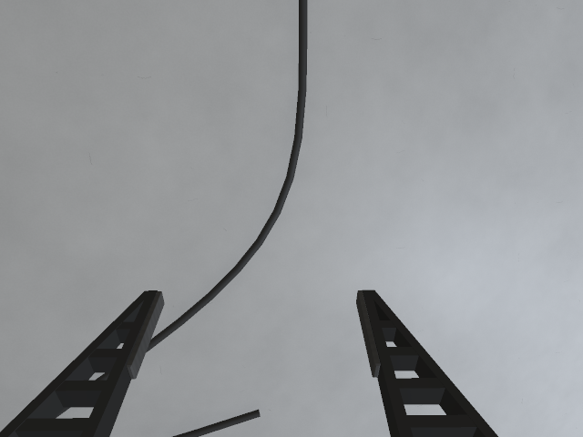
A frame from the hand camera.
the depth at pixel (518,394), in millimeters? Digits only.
370
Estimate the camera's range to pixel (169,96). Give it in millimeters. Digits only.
234
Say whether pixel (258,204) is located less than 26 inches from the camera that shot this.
Yes
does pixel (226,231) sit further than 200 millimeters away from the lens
Yes
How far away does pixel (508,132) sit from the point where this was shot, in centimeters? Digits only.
30.0
